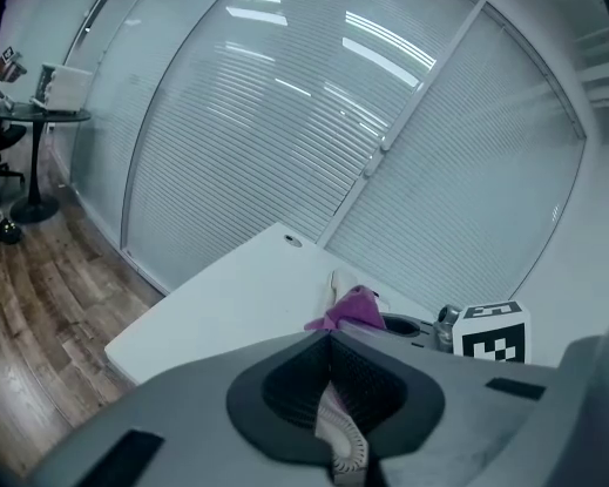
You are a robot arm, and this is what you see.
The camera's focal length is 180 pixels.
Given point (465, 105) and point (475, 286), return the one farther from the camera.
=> Point (475, 286).
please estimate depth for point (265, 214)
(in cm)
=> 69.6 centimetres.
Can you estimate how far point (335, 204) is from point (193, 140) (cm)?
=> 67.3 centimetres.
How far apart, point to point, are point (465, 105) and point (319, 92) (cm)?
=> 59.1 centimetres.
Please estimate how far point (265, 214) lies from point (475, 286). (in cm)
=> 106.3 centimetres.
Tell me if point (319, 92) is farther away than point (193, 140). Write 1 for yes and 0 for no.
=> 0
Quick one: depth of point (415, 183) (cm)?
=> 57.1 centimetres.
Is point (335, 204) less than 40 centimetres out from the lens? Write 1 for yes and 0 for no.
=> 0
